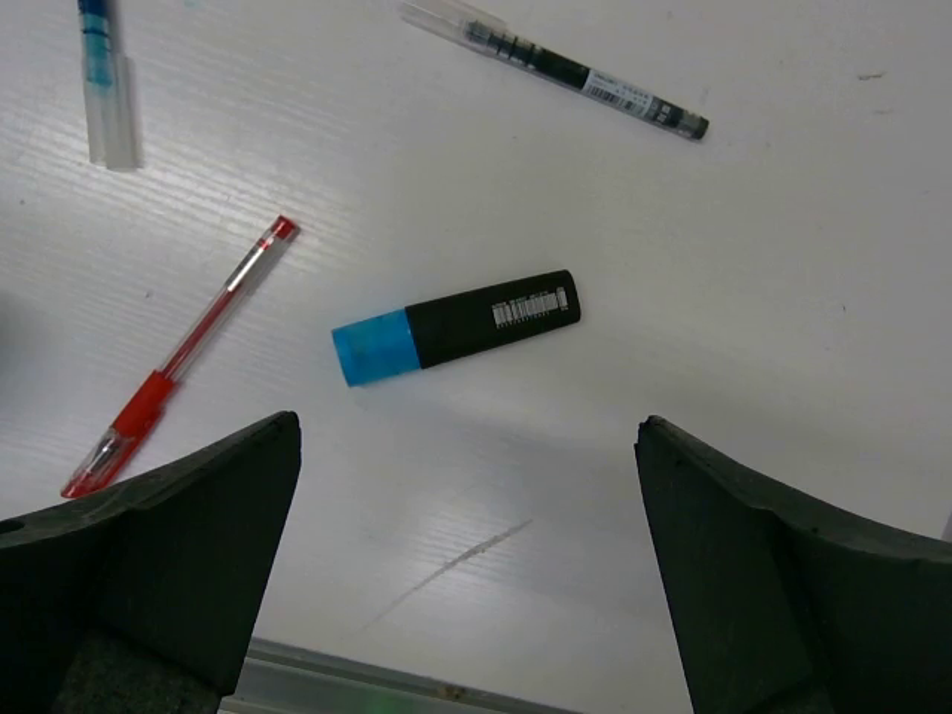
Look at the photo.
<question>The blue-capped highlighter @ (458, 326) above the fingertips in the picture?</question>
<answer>Yes.</answer>
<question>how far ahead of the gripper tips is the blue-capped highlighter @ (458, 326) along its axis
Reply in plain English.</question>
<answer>About 8.5 centimeters, forward only.</answer>
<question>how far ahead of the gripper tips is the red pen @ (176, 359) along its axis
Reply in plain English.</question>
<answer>About 7.4 centimeters, forward only.</answer>
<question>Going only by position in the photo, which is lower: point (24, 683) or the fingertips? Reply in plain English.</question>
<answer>Point (24, 683) is lower in the photo.</answer>
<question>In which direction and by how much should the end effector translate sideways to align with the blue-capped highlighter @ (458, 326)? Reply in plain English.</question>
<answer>That's 0.7 centimeters left.</answer>
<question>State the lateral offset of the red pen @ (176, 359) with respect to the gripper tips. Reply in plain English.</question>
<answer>Approximately 12.7 centimeters left.</answer>
